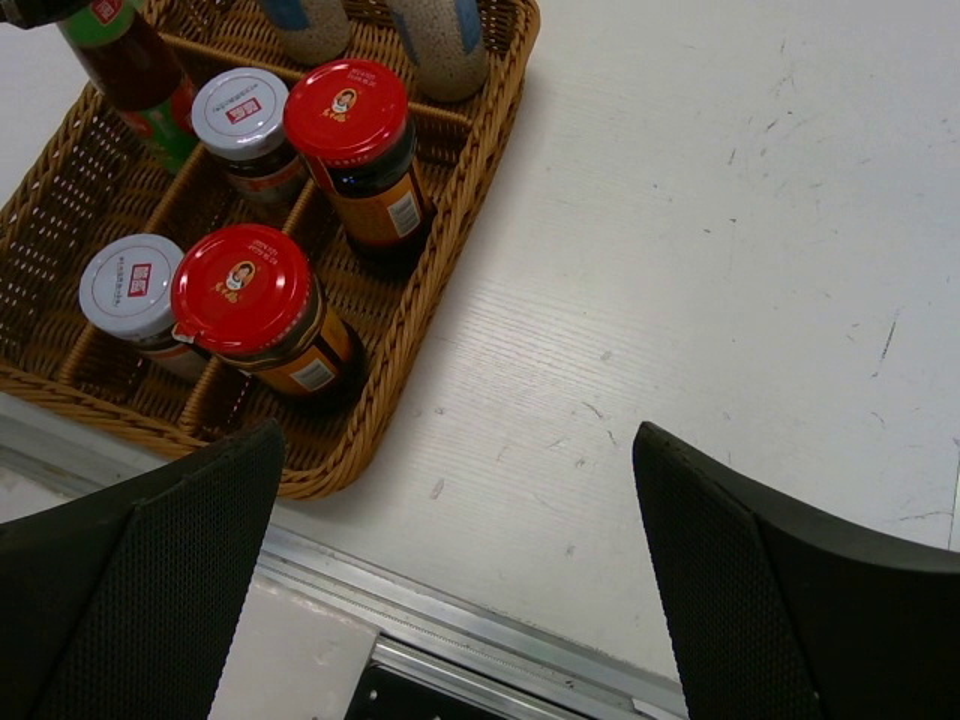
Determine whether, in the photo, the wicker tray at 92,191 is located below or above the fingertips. The wicker tray at 92,191 appears above the fingertips in the photo.
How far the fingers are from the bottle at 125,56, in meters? About 0.346 m straight-line.
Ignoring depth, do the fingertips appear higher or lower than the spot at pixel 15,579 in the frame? In the frame, the fingertips appear higher than the spot at pixel 15,579.
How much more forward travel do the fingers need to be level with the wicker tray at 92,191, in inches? Still 11.5 in.
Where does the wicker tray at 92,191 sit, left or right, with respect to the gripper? Left, I think.
